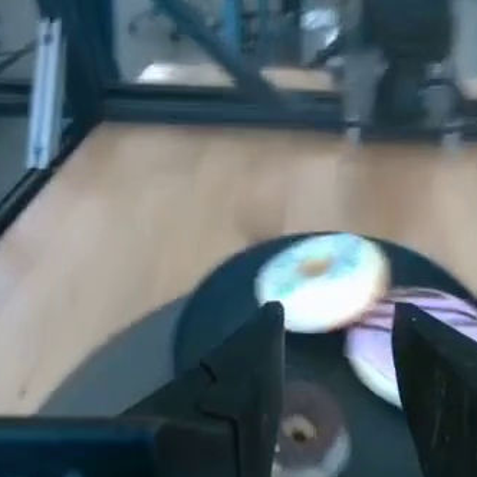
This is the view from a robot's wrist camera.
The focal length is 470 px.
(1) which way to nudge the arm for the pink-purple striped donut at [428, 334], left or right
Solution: right
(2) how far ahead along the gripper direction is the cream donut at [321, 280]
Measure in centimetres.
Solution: 15.7
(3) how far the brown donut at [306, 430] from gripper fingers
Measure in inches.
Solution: 5.6
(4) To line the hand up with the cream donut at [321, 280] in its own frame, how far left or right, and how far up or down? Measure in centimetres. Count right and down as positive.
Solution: 0.7, 5.3
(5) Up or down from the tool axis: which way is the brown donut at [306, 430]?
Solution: down
